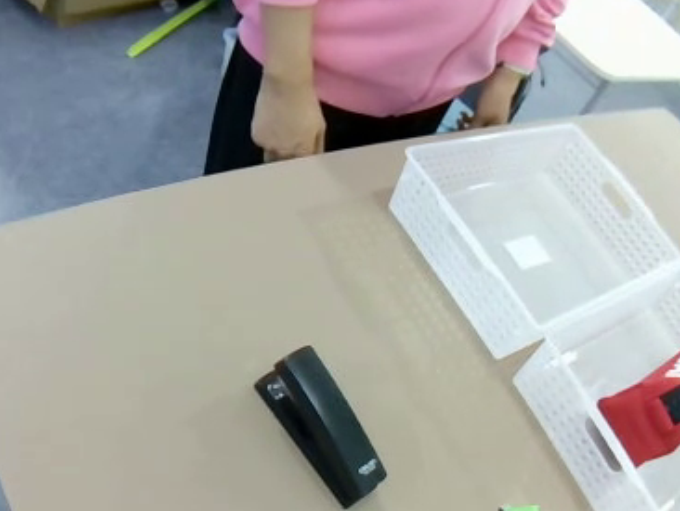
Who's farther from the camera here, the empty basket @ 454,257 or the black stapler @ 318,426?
the empty basket
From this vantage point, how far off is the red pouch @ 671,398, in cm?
50.8 cm
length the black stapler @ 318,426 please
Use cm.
11.4 cm
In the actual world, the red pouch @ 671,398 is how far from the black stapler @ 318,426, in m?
0.317 m
